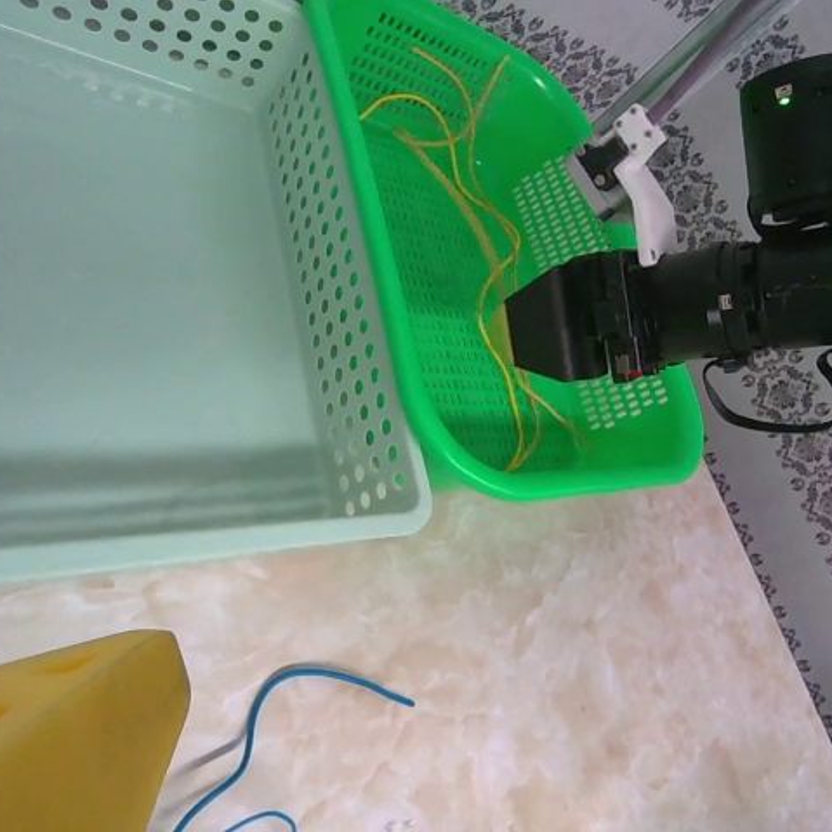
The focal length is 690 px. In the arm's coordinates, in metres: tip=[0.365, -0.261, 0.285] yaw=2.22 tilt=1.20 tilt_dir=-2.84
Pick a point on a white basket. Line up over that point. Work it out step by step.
White basket: at (186, 402)
Spot straight below the gripper: (58, 805)
Gap right in the picture: about -0.007 m, after correcting for the viewing angle (in raw pixels, the point is right of the landing spot)
Gap up in the picture: about 0.184 m
Picture right, in the arm's axes = (cos(yaw), sin(yaw)) = (cos(2.22), sin(2.22)) = (-0.605, 0.797)
Picture up, in the arm's axes = (-sin(yaw), cos(yaw)) = (-0.797, -0.605)
Move = gap right * picture right + gap up * picture up = -0.007 * (-0.605, 0.797) + 0.184 * (-0.797, -0.605) = (-0.142, -0.117) m
New position = tip + move = (0.365, -0.261) + (-0.142, -0.117) = (0.223, -0.378) m
Distance to move = sqrt((-0.142)^2 + (-0.117)^2) = 0.184 m
Lined up already (within 0.02 m)? 0.184 >= 0.02, so no
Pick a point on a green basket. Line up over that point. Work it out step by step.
Green basket: at (641, 428)
Spot straight below the gripper: (58, 805)
Gap right in the picture: about 0.288 m
Gap up in the picture: about 0.271 m
Picture right, in the arm's axes = (cos(yaw), sin(yaw)) = (cos(2.22), sin(2.22)) = (-0.605, 0.797)
Picture up, in the arm's axes = (-sin(yaw), cos(yaw)) = (-0.797, -0.605)
Move = gap right * picture right + gap up * picture up = 0.288 * (-0.605, 0.797) + 0.271 * (-0.797, -0.605) = (-0.390, 0.066) m
New position = tip + move = (0.365, -0.261) + (-0.390, 0.066) = (-0.025, -0.195) m
Distance to move = sqrt((-0.390)^2 + 0.066^2) = 0.396 m
Lined up already (within 0.02 m)? 0.396 >= 0.02, so no
